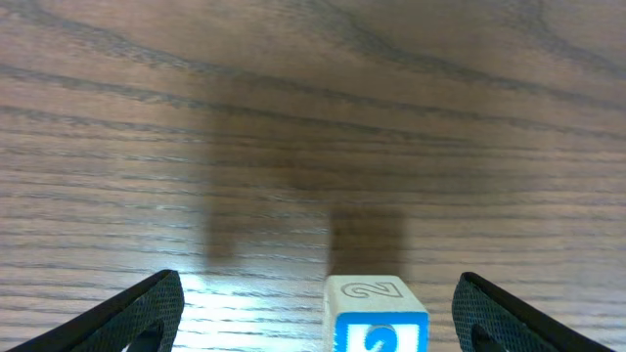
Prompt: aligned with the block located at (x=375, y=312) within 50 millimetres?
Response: yes

